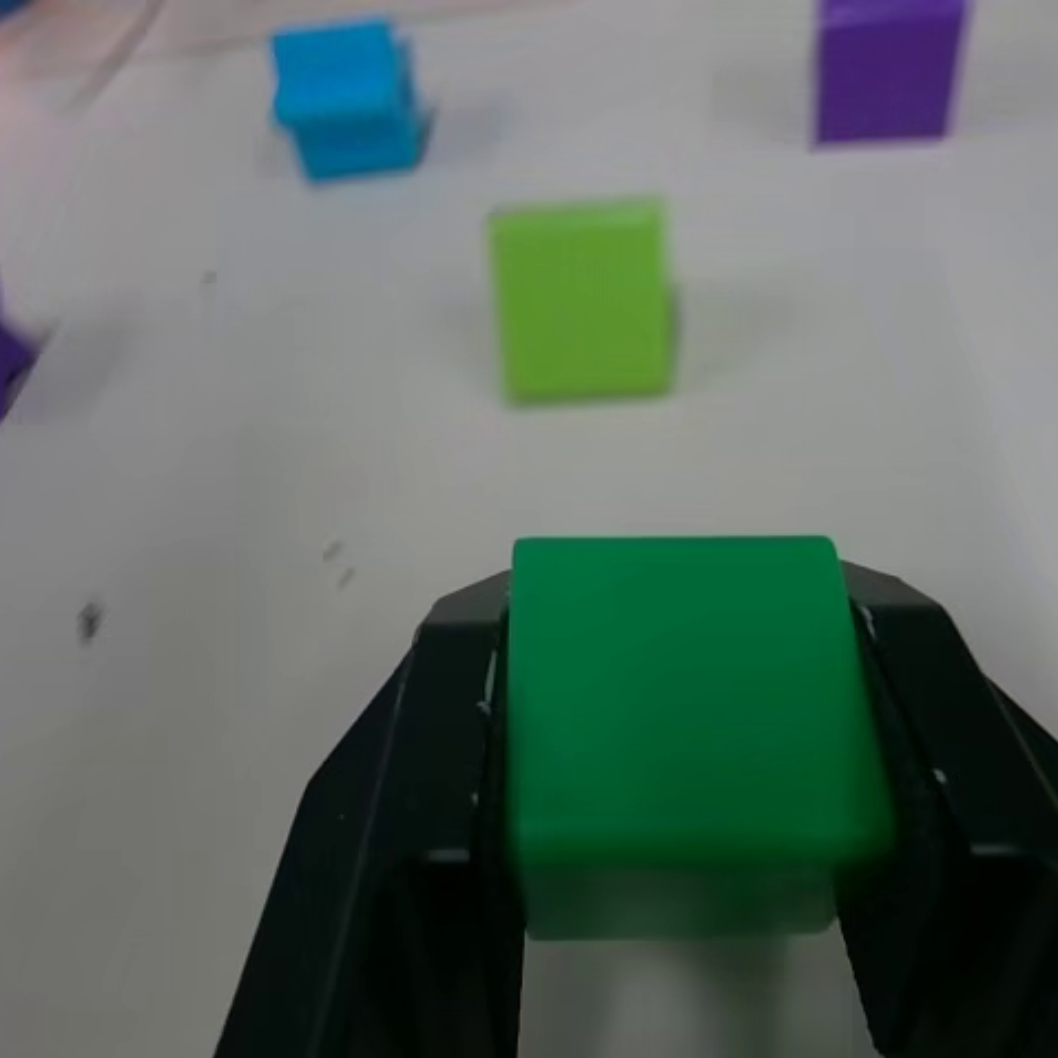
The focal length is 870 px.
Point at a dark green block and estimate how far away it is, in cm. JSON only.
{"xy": [685, 704], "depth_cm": 6.8}
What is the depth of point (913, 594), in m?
0.075
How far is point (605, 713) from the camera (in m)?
0.068
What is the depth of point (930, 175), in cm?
17.9
